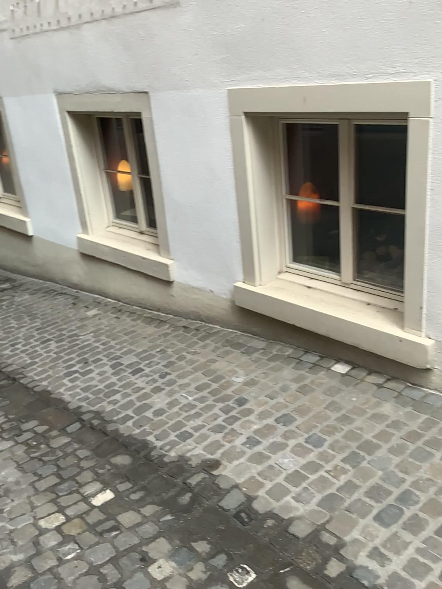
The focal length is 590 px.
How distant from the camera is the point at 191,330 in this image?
4.12 m

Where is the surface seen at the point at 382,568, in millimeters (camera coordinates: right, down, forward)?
(539, 913, 1978)

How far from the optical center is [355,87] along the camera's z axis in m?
2.68

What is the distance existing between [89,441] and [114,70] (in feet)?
8.58

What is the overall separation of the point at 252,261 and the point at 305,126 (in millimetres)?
890

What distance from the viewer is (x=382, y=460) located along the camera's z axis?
246 centimetres

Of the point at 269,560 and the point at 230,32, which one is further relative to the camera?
the point at 230,32

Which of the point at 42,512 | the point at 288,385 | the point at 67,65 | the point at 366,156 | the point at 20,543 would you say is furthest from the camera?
the point at 67,65

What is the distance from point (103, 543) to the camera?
2214 millimetres

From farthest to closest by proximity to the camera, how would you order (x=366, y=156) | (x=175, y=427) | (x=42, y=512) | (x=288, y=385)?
(x=366, y=156) > (x=288, y=385) > (x=175, y=427) > (x=42, y=512)

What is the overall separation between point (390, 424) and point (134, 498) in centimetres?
118

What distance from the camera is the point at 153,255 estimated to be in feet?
15.0

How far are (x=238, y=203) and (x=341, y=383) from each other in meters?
1.23

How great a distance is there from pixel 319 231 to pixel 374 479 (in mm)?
2073

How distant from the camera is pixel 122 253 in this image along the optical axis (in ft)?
16.2

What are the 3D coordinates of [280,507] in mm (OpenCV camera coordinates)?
(231, 827, 2305)

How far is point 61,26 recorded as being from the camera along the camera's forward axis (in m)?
4.59

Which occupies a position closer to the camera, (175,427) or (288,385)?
(175,427)

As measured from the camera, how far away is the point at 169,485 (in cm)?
251

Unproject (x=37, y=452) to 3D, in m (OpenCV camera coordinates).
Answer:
(-0.90, 0.77, 2.92)

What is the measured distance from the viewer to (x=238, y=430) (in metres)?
2.83

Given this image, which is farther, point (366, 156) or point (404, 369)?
point (366, 156)

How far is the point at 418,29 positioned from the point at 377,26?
0.67ft
